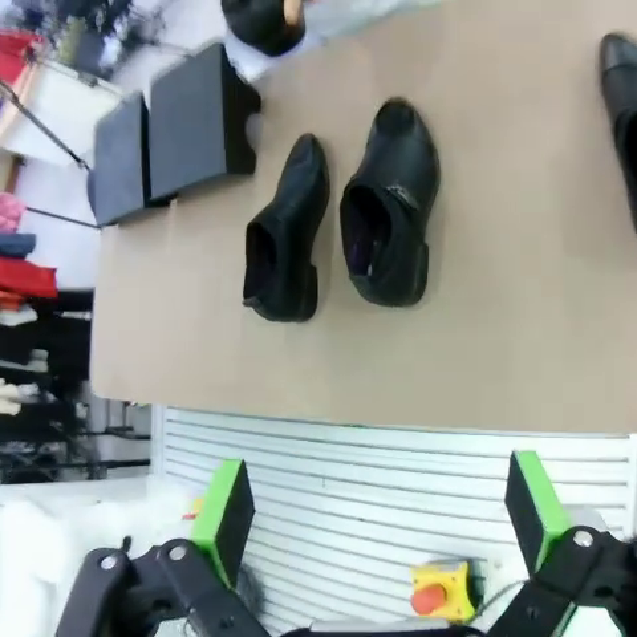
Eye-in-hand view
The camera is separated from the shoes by 514 millimetres.
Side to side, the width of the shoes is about 105 millimetres.
